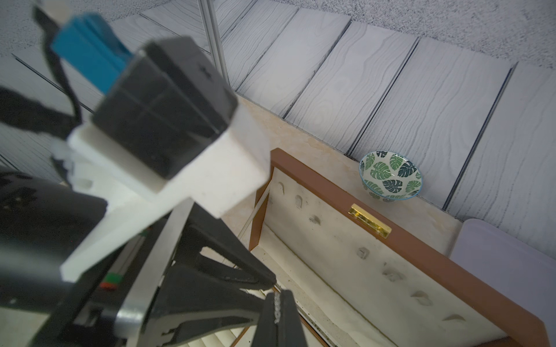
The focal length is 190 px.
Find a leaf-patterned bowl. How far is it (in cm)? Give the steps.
Position in the image: (391, 176)
Edge pixels: (387, 151), (394, 200)
Size in pixels = sqrt((394 - 387)^2 + (200 - 151)^2) = 49 px
Real size ≈ 10.2 cm
Distance = focal length * real size / size in pixels = 190 * 10.2 / 49 = 39.6 cm
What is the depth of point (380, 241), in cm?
15.4
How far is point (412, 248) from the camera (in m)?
0.143
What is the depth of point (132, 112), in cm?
4.9
